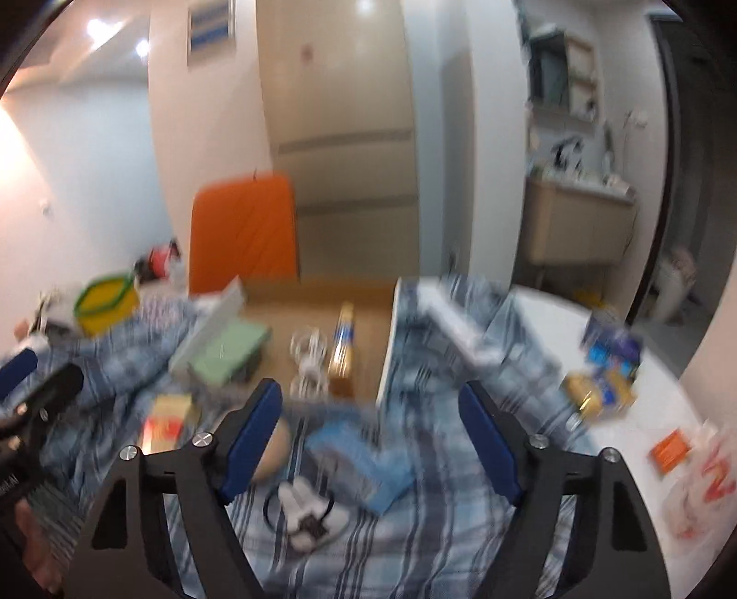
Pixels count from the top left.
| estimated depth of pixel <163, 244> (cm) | 271.6 |
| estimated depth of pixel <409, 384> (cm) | 27.5 |
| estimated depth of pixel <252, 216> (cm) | 57.8 |
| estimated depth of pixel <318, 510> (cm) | 15.9 |
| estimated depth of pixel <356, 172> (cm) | 92.0 |
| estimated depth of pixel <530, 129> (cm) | 87.4 |
